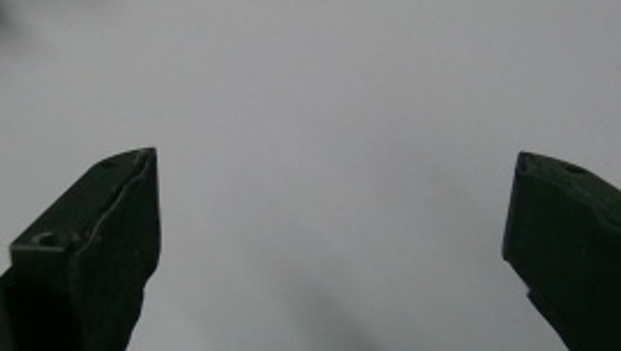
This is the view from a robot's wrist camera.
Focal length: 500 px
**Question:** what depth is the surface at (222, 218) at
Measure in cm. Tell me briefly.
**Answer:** Relative to the camera, the surface at (222, 218) sits at a depth of 19.5 cm.

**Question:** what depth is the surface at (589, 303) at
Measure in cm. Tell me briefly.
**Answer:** Relative to the camera, the surface at (589, 303) sits at a depth of 7.9 cm.

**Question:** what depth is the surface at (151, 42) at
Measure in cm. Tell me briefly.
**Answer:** Relative to the camera, the surface at (151, 42) sits at a depth of 27.4 cm.

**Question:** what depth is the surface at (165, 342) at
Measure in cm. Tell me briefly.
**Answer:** Relative to the camera, the surface at (165, 342) sits at a depth of 17.0 cm.

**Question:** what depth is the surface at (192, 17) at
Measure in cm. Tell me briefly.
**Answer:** Relative to the camera, the surface at (192, 17) sits at a depth of 28.1 cm.

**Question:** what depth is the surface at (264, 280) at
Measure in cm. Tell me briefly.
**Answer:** Relative to the camera, the surface at (264, 280) sits at a depth of 17.7 cm.

